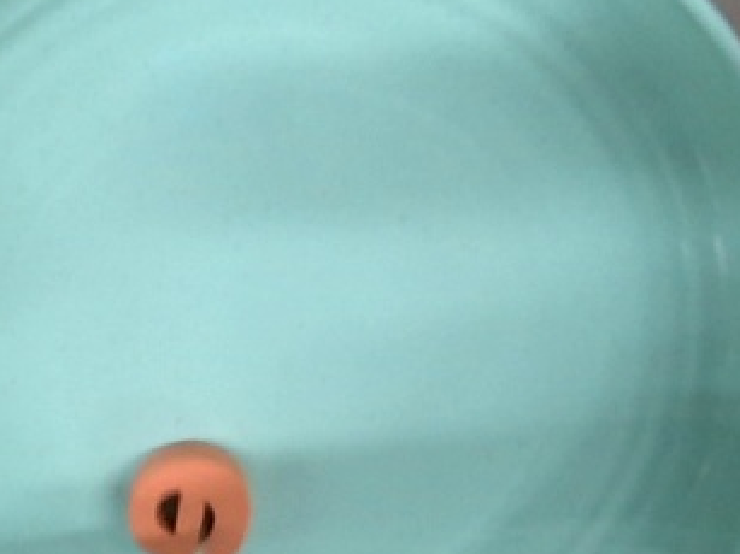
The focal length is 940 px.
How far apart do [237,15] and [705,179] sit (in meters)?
0.09

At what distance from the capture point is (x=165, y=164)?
0.572 feet

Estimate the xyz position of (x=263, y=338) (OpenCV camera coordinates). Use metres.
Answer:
(-0.022, 0.012, 0.188)

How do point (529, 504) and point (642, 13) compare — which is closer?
point (642, 13)

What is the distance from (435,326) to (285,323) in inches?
1.21

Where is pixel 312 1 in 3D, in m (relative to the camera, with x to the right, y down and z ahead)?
(-0.011, -0.049, 0.169)

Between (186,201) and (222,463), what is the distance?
5.5 cm

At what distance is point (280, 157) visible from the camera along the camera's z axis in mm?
178

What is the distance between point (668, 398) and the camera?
20.0 cm

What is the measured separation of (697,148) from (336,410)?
8.5 centimetres

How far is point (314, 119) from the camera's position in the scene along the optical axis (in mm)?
177

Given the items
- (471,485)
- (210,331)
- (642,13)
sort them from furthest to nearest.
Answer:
(471,485) > (210,331) > (642,13)

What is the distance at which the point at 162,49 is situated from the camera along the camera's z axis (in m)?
0.17

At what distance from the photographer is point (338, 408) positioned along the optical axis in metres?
0.20

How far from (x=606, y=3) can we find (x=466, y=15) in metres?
0.02

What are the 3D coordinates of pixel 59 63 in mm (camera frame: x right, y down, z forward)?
(-56, -38, 163)

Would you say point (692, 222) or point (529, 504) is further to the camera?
point (529, 504)

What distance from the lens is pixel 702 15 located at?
162 mm

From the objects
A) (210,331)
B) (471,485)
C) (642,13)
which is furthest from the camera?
(471,485)

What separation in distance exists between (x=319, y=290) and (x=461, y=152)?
38 millimetres

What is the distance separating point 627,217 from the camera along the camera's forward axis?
189 mm

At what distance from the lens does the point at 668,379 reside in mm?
199
